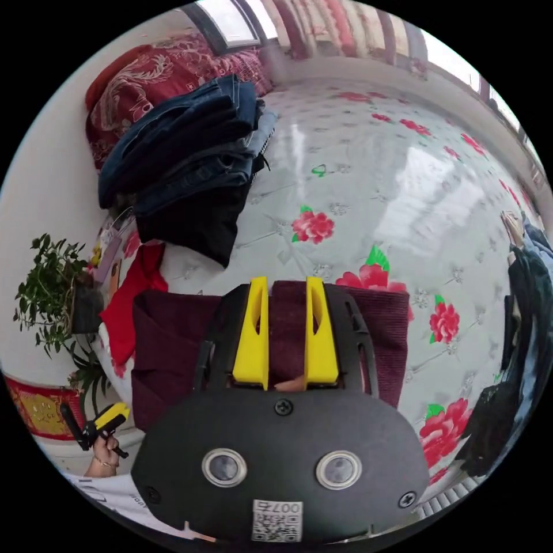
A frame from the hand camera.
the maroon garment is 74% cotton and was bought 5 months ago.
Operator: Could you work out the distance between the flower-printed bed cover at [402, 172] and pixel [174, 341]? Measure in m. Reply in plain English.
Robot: Straight line: 0.709 m.
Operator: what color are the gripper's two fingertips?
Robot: the gripper's fingertips are yellow.
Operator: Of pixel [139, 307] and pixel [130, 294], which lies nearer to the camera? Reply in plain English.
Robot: Going with pixel [139, 307].
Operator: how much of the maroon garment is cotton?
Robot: the maroon garment is 74% cotton.
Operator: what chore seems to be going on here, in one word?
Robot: folding
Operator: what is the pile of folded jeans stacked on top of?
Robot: a black piece of clothing
